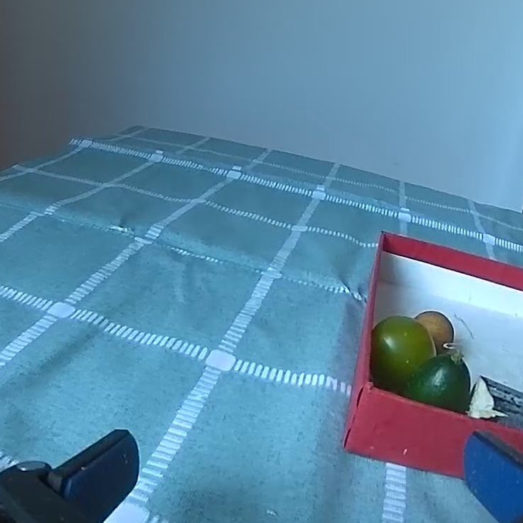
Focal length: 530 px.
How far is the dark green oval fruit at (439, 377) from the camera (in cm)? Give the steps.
Real span ≈ 2.4 cm
Opposite edges: (415, 371), (471, 385)
Span in pixels = √((471 - 415)² + (385 - 371)²) = 58 px
Depth = focal length · real span / span in pixels = 530 · 2.4 / 58 = 21.9 cm
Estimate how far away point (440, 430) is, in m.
0.187
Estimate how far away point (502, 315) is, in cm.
34.2
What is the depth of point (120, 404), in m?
0.202
